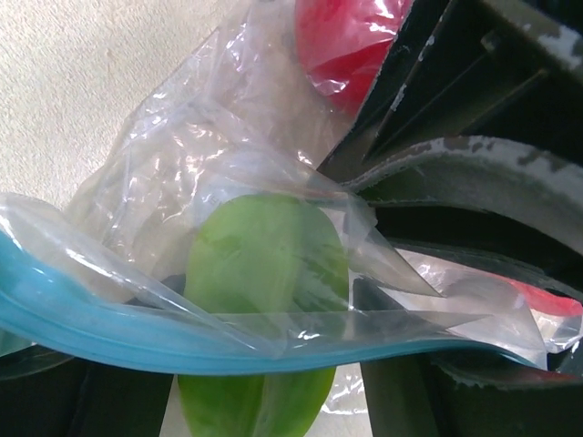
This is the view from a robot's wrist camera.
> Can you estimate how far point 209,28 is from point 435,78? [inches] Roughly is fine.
Straight-line distance, point 435,78 to point 209,28: 4 in.
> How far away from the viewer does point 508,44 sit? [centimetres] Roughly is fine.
Point 508,44 appears at a camera distance of 7 cm.
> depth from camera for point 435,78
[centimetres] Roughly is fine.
The camera sees point 435,78 at a depth of 9 cm.
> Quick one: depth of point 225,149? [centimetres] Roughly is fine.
The range from the camera to point 225,149 is 15 cm.
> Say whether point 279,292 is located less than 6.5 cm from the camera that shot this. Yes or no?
no
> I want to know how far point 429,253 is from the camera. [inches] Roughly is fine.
In this image, the depth of point 429,253 is roughly 5 in.
